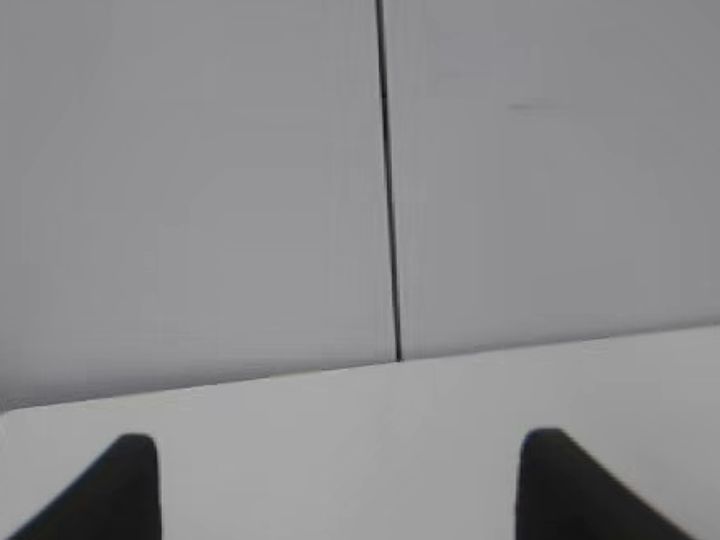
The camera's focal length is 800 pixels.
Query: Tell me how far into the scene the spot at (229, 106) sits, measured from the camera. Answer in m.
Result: 0.584 metres
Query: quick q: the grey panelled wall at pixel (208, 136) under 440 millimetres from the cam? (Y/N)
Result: N
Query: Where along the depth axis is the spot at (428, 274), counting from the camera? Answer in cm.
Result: 66.2 centimetres
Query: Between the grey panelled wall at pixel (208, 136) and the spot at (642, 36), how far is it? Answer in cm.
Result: 32.5 centimetres
